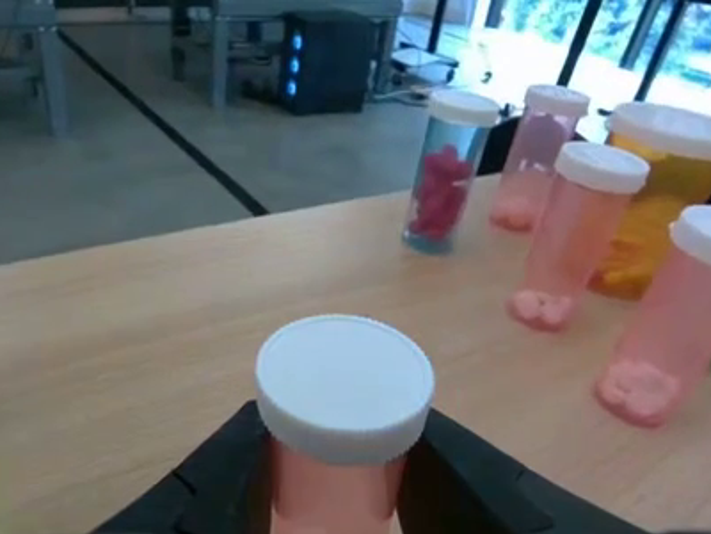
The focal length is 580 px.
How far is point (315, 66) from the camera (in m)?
3.046
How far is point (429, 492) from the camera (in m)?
0.081
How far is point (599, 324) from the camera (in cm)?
21.0
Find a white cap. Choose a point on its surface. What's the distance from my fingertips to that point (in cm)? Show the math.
Where the fingertips would meet: at (327, 426), depth ≈ 11.0 cm
White cap: at (345, 374), depth ≈ 8.2 cm
Ahead = object depth - fingertip depth = 8.2 - 11.0 = -2.8 cm
Right of the fingertips ≈ 0.0 cm
Down from the fingertips ≈ -1.2 cm
Total distance = √(ahead² + right² + down²) = √((-2.8)² + 0.0² + (-1.2)²) = 3.0 cm
